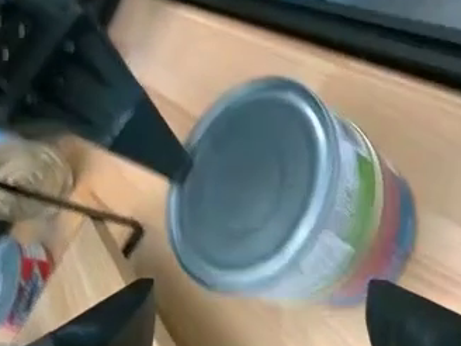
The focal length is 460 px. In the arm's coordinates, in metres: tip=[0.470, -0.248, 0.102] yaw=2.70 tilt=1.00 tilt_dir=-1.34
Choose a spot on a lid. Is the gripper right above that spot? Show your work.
Lid: at (250, 204)
Where the gripper would land: (445, 337)
Error right in the picture ≈ -0.038 m
Error up in the picture ≈ 0.047 m
Picture right, in the arm's axes = (cos(yaw), sin(yaw)) = (cos(2.70), sin(2.70)) = (-0.904, 0.427)
Picture up, in the arm's axes = (-sin(yaw), cos(yaw)) = (-0.427, -0.904)
Move = error right × picture right + error up × picture up = -0.038 × (-0.904, 0.427) + 0.047 × (-0.427, -0.904) = (0.014, -0.059) m
Goal = tip + move = (0.470, -0.248) + (0.014, -0.059) = (0.484, -0.307) m
Length of the move = √(0.014² + (-0.059)²) = 0.061 m
Lined up (within 0.02 m)? 0.061 ≥ 0.02, so no
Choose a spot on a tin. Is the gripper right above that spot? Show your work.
Tin: at (16, 270)
Where the gripper would land: (445, 337)
Error right in the picture ≈ -0.336 m
Error up in the picture ≈ 0.080 m
Picture right, in the arm's axes = (cos(yaw), sin(yaw)) = (cos(2.70), sin(2.70)) = (-0.904, 0.427)
Picture up, in the arm's axes = (-sin(yaw), cos(yaw)) = (-0.427, -0.904)
Move = error right × picture right + error up × picture up = -0.336 × (-0.904, 0.427) + 0.080 × (-0.427, -0.904) = (0.270, -0.216) m
Goal = tip + move = (0.470, -0.248) + (0.270, -0.216) = (0.740, -0.464) m
Length of the move = √(0.270² + (-0.216)²) = 0.346 m
Lined up (within 0.02 m)? 0.346 ≥ 0.02, so no
